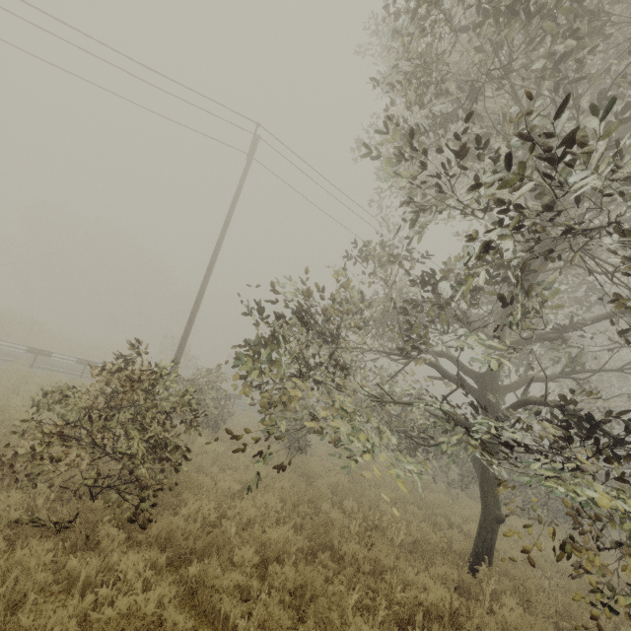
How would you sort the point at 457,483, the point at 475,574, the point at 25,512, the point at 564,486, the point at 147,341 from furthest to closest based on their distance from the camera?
the point at 147,341 → the point at 457,483 → the point at 475,574 → the point at 25,512 → the point at 564,486

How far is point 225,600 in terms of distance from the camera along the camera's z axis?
4.16 m

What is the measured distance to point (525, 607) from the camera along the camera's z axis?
242 inches

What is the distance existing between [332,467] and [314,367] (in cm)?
733

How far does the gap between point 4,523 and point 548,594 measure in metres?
10.6

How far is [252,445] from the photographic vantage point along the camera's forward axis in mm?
12562

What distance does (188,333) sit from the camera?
41.2ft

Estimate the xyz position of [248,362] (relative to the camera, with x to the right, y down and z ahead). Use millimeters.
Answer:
(-1157, 814, 5484)

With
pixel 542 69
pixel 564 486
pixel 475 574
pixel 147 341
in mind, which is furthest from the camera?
pixel 147 341

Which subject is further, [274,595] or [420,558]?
[420,558]

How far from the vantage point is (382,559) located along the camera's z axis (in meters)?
5.79

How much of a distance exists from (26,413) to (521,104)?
930 cm

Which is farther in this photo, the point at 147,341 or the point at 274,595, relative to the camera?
the point at 147,341

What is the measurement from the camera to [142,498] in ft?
16.3

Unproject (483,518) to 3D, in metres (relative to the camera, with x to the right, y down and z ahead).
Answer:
(3.86, 4.66, 7.25)

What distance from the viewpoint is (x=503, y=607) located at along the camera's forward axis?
5.46 meters

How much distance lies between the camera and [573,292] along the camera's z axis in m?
10.9

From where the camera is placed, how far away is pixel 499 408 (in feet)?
25.6

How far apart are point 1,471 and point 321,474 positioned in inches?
339

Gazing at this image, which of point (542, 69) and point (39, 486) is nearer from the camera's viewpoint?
point (542, 69)

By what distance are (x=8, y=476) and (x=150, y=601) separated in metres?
4.03
